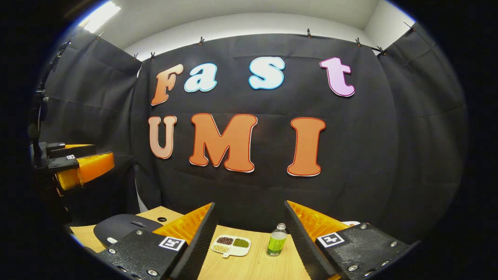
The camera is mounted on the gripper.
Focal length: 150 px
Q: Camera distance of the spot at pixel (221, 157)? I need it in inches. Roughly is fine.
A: 29 in
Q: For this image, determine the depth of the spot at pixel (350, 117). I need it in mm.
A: 607 mm
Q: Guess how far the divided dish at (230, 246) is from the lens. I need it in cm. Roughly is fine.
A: 48 cm
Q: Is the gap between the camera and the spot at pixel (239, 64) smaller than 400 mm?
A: No
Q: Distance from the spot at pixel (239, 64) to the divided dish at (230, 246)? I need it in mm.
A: 1047 mm
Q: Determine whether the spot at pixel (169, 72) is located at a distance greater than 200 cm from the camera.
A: No
